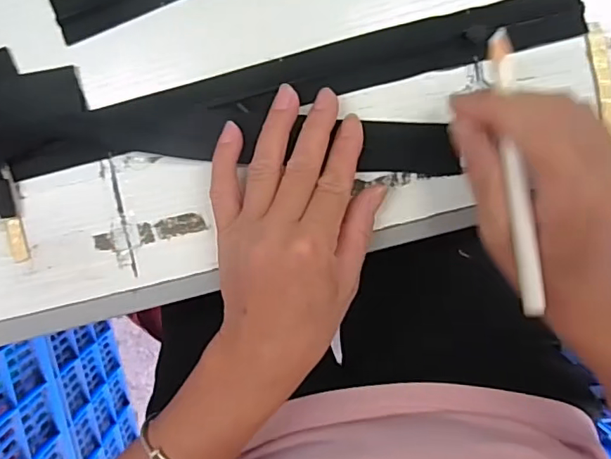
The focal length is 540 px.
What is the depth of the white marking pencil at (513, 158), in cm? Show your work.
Edge pixels: (496, 31), (534, 317)
Physical span across the line of sight: about 14.2 cm
Apparent span = sqrt((534 - 496)^2 + (317 - 31)^2) = 289 px
Depth = focal length * physical span / apparent span = 540 * 14.2 / 289 = 26.5 cm
